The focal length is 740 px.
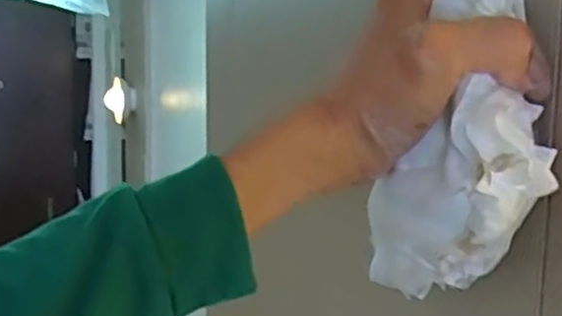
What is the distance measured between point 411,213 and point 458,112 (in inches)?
2.71

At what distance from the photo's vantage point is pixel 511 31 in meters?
0.303

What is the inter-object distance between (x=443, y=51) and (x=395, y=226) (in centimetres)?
11.5

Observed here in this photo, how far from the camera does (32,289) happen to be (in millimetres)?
296

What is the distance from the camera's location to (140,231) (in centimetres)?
30.5

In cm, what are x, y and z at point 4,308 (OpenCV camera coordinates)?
(-11.1, 6.1, 29.2)

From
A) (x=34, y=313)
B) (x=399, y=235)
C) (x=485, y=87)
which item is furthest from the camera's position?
(x=399, y=235)

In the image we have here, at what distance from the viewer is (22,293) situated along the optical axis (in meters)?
0.295

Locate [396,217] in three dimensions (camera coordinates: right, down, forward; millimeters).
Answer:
(59, 30, 384)

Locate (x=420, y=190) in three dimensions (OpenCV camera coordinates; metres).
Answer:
(0.067, 0.015, 0.361)

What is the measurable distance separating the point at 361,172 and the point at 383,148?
21 millimetres

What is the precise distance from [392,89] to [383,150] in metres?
0.032

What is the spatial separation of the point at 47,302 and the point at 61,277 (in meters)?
0.011

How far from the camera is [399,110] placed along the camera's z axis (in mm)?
316

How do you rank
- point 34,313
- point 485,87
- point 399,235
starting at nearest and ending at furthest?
point 34,313 < point 485,87 < point 399,235

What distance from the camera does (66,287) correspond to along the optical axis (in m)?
0.295

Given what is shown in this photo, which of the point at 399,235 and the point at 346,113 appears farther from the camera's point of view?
the point at 399,235

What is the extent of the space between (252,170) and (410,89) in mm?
78

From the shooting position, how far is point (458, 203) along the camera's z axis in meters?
0.334

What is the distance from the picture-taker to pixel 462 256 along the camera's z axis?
34.4 centimetres

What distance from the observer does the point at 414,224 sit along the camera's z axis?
369 mm

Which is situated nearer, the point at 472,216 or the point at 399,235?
the point at 472,216
